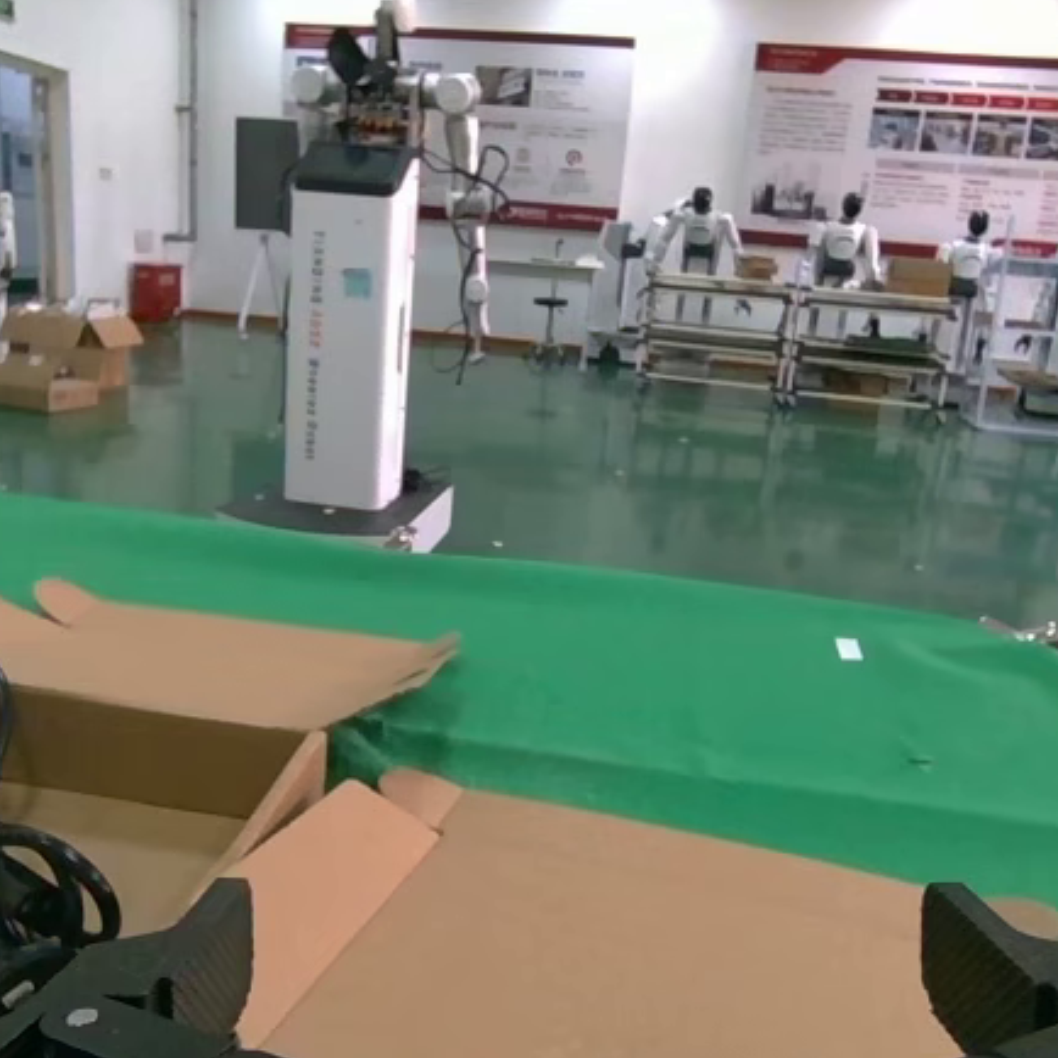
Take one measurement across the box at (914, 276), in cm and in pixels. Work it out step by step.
Physical size: about 37.5 cm
Edge pixels: (887, 273), (948, 280)
Apparent size = sqrt((948 - 887)^2 + (280 - 273)^2) = 61 px
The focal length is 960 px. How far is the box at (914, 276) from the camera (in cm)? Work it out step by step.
Depth = focal length * physical size / apparent size = 960 * 37.5 / 61 = 590.2 cm
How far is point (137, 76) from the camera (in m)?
6.516
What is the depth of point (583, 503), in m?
3.781
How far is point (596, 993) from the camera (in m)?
0.349
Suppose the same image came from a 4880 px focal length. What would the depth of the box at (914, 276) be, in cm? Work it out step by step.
Depth = focal length * physical size / apparent size = 4880 * 37.5 / 61 = 3000.0 cm
